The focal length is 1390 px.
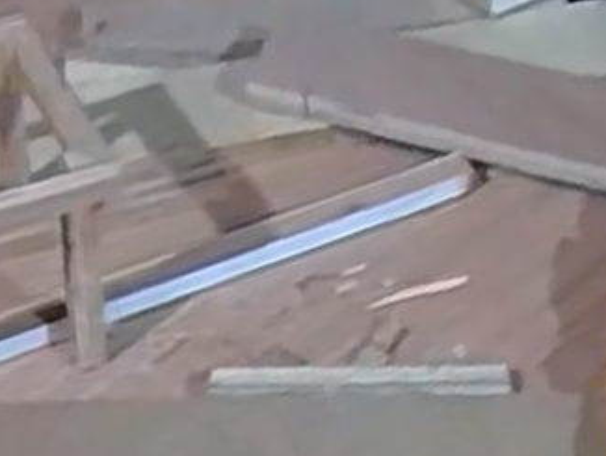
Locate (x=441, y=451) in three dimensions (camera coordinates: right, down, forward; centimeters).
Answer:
(6.0, 9.7, 59.9)

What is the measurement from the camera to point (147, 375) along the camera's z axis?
2.182 feet

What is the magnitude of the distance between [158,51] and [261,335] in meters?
0.224

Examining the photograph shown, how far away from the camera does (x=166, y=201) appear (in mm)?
742

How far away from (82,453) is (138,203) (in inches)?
6.48

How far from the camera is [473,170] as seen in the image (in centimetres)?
74.0

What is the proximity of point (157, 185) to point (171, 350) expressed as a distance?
107mm

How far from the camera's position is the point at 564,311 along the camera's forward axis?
27.10 inches

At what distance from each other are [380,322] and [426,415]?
0.077 meters

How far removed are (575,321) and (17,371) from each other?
0.270 metres

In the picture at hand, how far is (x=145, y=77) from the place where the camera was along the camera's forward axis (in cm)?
80.0

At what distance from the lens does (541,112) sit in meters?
0.749

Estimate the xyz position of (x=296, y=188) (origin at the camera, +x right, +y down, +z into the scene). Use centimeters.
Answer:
(-0.3, -2.1, 75.0)

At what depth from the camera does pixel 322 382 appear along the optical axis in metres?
0.639

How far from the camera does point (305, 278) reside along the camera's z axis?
0.702m

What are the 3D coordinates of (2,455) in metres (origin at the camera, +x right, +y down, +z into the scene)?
(-0.134, 0.101, 0.625)

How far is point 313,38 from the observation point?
2.630 ft

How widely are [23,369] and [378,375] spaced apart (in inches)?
6.63
